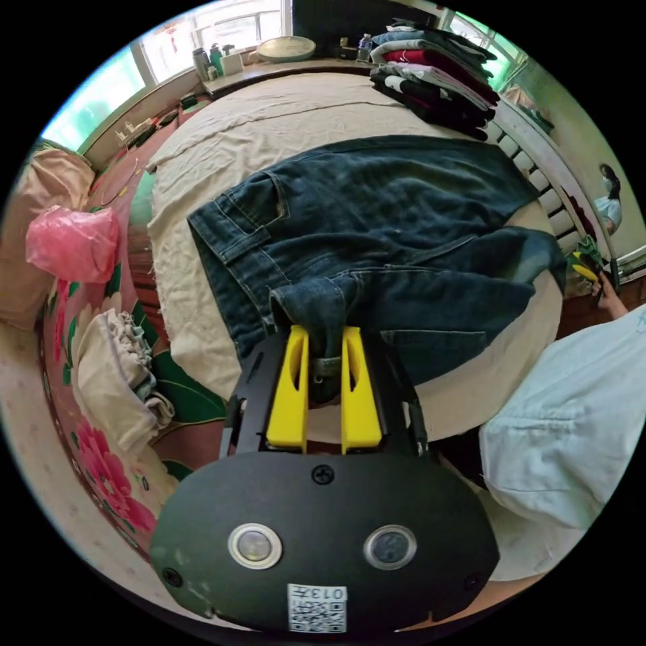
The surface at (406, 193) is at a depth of 240 millimeters.
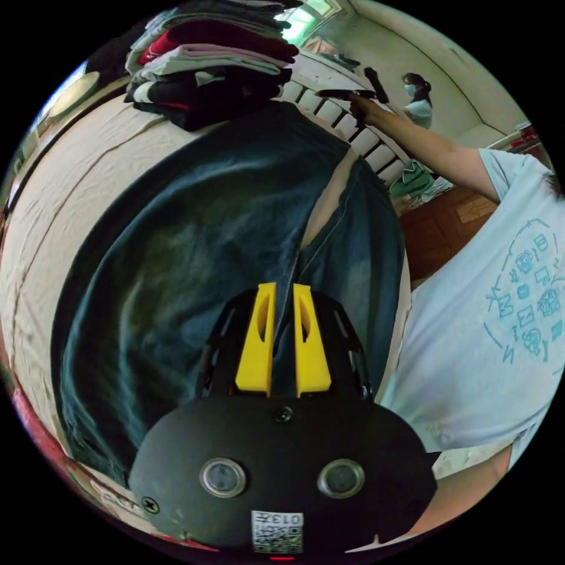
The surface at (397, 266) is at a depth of 328 millimeters.
